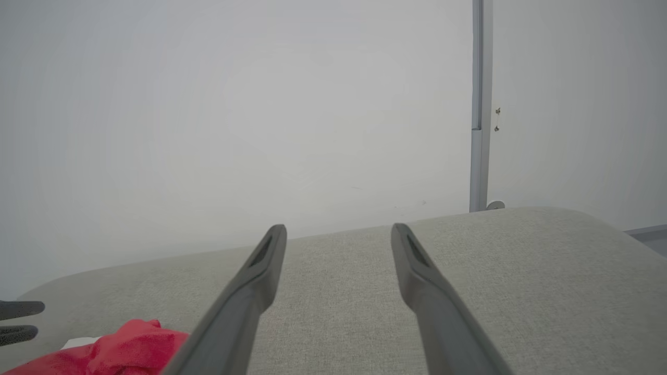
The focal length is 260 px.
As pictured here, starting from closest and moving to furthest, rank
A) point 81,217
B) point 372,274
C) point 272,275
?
point 272,275 < point 372,274 < point 81,217

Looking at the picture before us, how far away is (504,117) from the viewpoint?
0.571 meters

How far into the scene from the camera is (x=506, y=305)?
0.827 feet

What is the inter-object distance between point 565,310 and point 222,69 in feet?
1.957

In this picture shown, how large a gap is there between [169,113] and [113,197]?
25.8 centimetres

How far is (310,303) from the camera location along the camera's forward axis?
0.298m

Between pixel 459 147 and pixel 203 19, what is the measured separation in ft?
1.798

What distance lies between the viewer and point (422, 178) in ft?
1.848

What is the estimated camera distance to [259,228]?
0.610 m

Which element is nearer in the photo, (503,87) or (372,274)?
(372,274)

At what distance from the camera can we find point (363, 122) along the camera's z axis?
1.700 feet

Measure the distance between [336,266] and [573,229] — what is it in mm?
327

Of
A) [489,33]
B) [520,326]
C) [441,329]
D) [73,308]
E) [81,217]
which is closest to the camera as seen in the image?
[441,329]

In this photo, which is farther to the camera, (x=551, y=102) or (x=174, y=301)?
(x=551, y=102)

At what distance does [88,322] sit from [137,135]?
352 millimetres

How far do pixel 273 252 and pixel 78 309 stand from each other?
50.0 cm

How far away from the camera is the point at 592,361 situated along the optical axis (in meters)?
0.190

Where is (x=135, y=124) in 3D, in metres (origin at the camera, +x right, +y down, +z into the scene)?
(-0.403, -0.128, 0.515)

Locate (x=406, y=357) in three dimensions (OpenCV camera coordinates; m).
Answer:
(0.065, 0.150, 0.225)

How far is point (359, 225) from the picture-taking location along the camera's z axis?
0.608 m

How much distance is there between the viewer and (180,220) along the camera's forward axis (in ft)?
1.979

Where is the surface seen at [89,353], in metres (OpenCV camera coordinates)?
(-0.221, 0.151, 0.221)

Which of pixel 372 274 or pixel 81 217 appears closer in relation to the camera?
pixel 372 274
